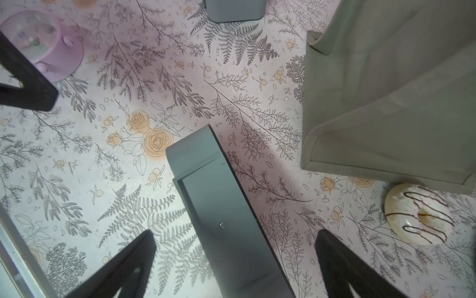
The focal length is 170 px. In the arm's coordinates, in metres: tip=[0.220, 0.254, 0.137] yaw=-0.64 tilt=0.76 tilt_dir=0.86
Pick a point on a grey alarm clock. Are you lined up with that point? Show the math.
Grey alarm clock: at (218, 206)
Going straight down, the gripper lands at: (233, 233)
Gap right in the picture ≈ -0.012 m
Gap up in the picture ≈ 0.017 m
Picture right, in the arm's axes = (cos(yaw), sin(yaw)) = (cos(-0.64), sin(-0.64)) = (0.802, -0.597)
Picture up, in the arm's axes = (-sin(yaw), cos(yaw)) = (0.597, 0.802)
Move = gap right · picture right + gap up · picture up = -0.012 · (0.802, -0.597) + 0.017 · (0.597, 0.802) = (0.001, 0.021) m
Target = tip + move = (0.220, 0.254) + (0.001, 0.021) = (0.221, 0.275) m
Distance to move = √(0.001² + 0.021²) = 0.021 m
Lined up (within 0.02 m)? 0.021 ≥ 0.02, so no
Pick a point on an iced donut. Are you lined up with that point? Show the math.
Iced donut: at (419, 214)
Going straight down, the gripper lands at: (233, 233)
Gap right in the picture ≈ 0.247 m
Gap up in the picture ≈ 0.008 m
Picture right, in the arm's axes = (cos(yaw), sin(yaw)) = (cos(-0.64), sin(-0.64)) = (0.802, -0.597)
Picture up, in the arm's axes = (-sin(yaw), cos(yaw)) = (0.597, 0.802)
Move = gap right · picture right + gap up · picture up = 0.247 · (0.802, -0.597) + 0.008 · (0.597, 0.802) = (0.203, -0.141) m
Target = tip + move = (0.220, 0.254) + (0.203, -0.141) = (0.423, 0.113) m
Distance to move = √(0.203² + (-0.141)²) = 0.247 m
Lined up (within 0.02 m)? 0.247 ≥ 0.02, so no
